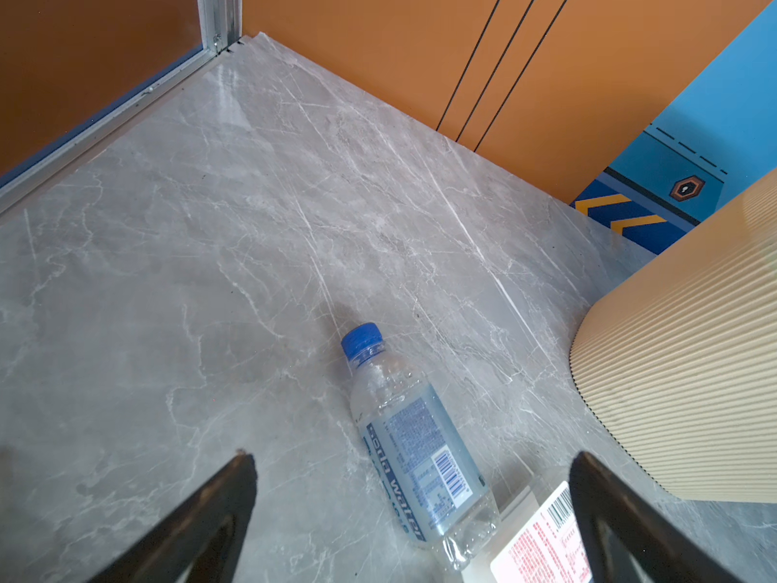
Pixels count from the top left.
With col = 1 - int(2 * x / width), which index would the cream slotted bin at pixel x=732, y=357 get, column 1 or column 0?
column 0
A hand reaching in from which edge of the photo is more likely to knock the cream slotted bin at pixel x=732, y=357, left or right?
right
